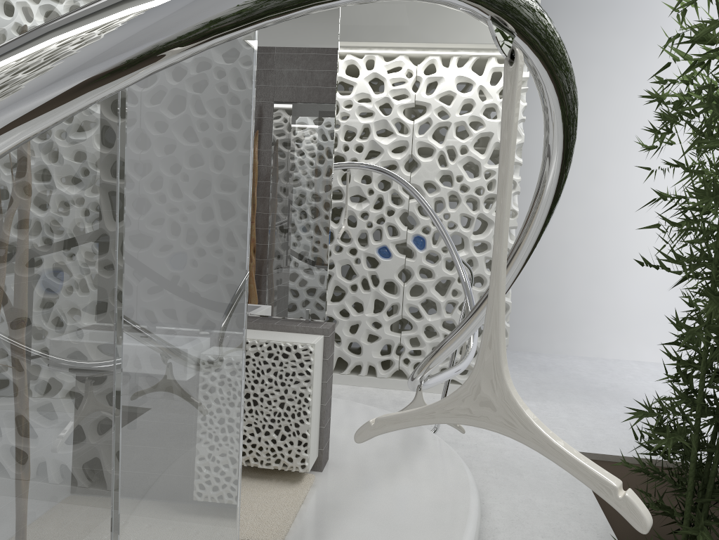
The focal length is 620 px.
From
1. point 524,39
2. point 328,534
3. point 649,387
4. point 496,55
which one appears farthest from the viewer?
point 649,387

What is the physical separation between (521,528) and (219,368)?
233cm

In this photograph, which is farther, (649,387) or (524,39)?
(649,387)

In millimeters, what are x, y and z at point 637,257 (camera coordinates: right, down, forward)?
(3440, -152, 7695)

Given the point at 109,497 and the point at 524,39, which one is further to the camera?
the point at 109,497

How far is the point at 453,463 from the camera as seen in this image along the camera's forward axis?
387 cm

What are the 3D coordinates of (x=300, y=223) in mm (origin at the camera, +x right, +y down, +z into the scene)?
(-343, -273, 3644)

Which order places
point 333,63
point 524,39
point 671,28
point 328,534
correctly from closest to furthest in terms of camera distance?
point 524,39, point 328,534, point 333,63, point 671,28

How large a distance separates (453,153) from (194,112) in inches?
201

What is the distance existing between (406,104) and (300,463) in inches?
140

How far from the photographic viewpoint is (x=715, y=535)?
11.6ft

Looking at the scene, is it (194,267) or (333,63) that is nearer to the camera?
(194,267)

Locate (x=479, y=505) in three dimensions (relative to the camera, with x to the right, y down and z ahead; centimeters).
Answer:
(65, 127, 338)

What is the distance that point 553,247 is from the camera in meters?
7.83

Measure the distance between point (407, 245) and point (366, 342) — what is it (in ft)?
3.30

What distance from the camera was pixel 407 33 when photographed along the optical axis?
5.26 meters

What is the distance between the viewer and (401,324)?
7.07 metres

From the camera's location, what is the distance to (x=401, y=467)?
3.75 meters

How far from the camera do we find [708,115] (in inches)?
109

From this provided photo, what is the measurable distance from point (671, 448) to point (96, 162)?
2.98 meters

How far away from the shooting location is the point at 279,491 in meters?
3.32

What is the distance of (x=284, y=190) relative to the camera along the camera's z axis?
3.64m

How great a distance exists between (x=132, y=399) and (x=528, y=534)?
8.88 ft
